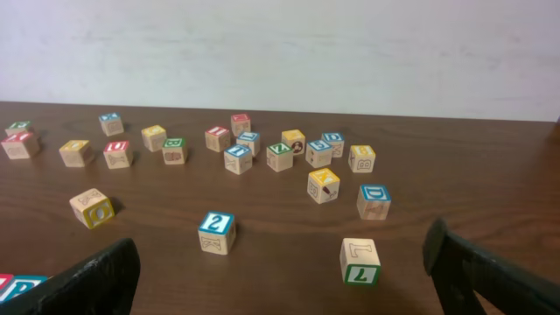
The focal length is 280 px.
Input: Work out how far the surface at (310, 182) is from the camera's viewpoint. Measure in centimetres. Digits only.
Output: 37.0
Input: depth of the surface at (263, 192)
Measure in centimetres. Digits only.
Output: 38.3
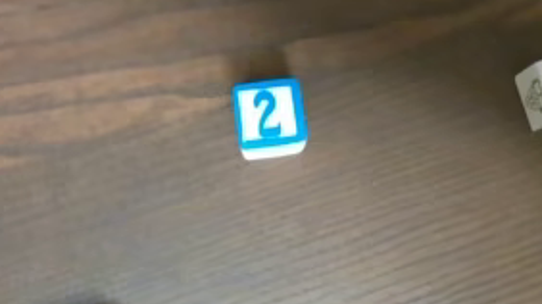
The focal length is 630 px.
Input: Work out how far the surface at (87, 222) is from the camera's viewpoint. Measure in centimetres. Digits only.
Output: 30.3
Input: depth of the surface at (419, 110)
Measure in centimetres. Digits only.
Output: 31.2
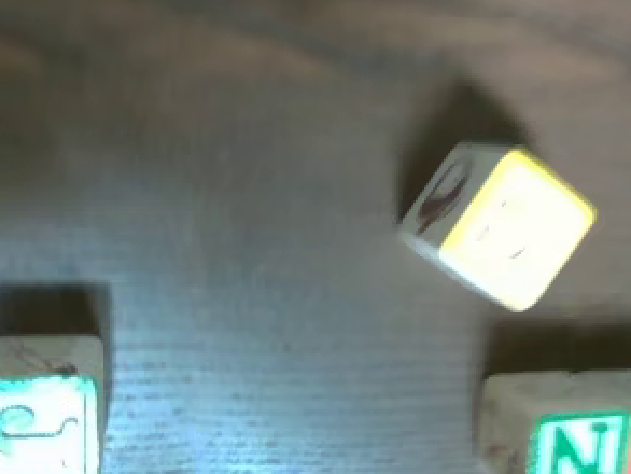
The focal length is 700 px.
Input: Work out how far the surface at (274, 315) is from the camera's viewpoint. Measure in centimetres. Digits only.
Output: 19.6
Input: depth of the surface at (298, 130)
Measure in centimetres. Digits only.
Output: 18.9
